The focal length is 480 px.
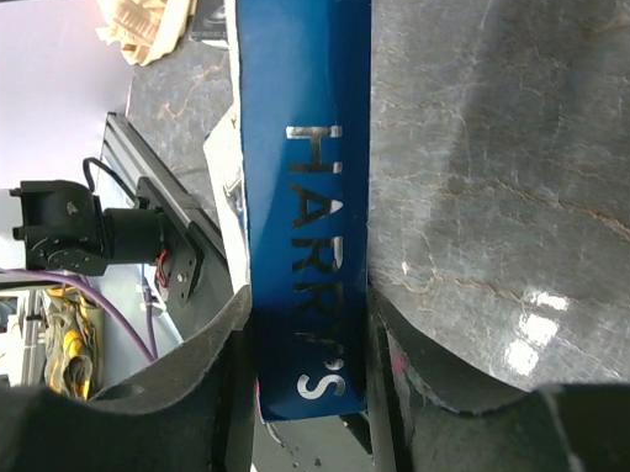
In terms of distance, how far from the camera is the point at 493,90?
0.770 feet

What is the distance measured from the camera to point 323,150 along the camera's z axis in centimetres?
10.9

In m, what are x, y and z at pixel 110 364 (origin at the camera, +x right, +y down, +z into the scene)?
(-0.314, 0.197, 0.742)

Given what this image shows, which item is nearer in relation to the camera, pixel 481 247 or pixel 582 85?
pixel 582 85

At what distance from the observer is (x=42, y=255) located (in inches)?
17.53

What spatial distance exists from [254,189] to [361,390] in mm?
61

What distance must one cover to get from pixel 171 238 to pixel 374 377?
44.0 centimetres

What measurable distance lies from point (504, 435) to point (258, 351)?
0.087 meters

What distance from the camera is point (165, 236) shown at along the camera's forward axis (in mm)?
531

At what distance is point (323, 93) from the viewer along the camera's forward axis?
0.345ft

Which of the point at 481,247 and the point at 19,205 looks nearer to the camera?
the point at 481,247

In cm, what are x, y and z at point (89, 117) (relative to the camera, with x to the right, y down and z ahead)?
(-35.2, -18.5, 74.9)

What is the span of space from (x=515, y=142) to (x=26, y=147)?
0.729 meters

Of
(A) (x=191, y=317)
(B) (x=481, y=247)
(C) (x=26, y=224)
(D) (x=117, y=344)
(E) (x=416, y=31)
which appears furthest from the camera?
(D) (x=117, y=344)

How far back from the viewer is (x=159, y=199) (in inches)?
22.03

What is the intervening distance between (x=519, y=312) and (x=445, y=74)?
0.425 ft

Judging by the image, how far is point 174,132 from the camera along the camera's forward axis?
55.0cm

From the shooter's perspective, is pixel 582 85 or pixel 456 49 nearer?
pixel 582 85

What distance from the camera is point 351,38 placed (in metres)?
0.102

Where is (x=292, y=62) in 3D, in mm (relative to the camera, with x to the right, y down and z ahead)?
(-5, -37, 103)

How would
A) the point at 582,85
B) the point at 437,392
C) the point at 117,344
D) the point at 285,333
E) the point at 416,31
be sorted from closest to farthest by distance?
the point at 437,392 → the point at 285,333 → the point at 582,85 → the point at 416,31 → the point at 117,344

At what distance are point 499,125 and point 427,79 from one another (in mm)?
55

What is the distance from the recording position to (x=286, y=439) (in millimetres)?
371
